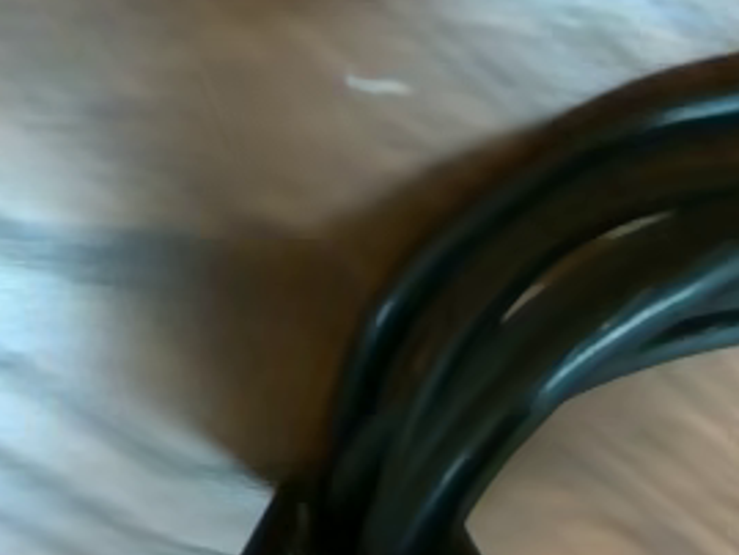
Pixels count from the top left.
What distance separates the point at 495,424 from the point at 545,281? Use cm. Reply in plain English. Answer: A string stretched from the point at 495,424 to the point at 545,281 would measure 1.5 centimetres.
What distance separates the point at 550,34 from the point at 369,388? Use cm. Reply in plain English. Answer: A string stretched from the point at 550,34 to the point at 369,388 would measure 3.9 centimetres.
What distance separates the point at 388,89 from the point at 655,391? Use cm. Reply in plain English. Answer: A string stretched from the point at 388,89 to the point at 655,391 would measure 4.4 centimetres.
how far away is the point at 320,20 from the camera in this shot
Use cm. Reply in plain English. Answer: The distance between the lens and the point at 320,20 is 7.9 centimetres.
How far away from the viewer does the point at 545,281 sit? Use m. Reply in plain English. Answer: Seen from the camera, the point at 545,281 lies at a depth of 0.087 metres.
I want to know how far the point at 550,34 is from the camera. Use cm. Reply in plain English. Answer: From the lens, the point at 550,34 is about 8.0 centimetres away.
